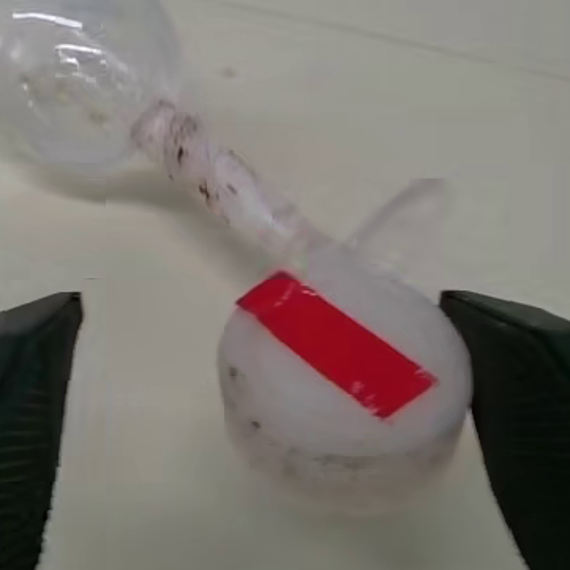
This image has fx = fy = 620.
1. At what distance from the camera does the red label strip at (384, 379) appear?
3in
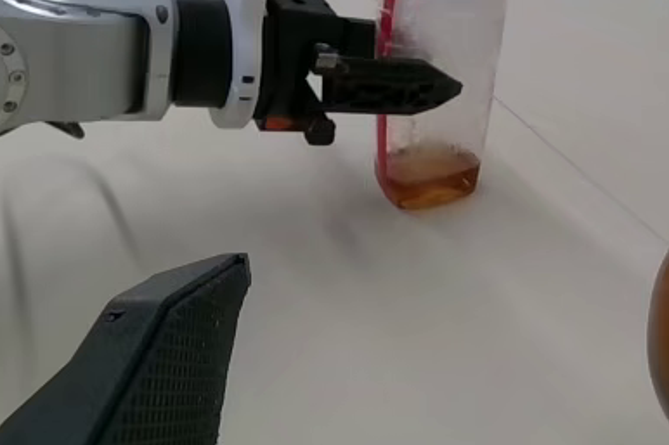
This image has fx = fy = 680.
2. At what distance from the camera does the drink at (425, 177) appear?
15in
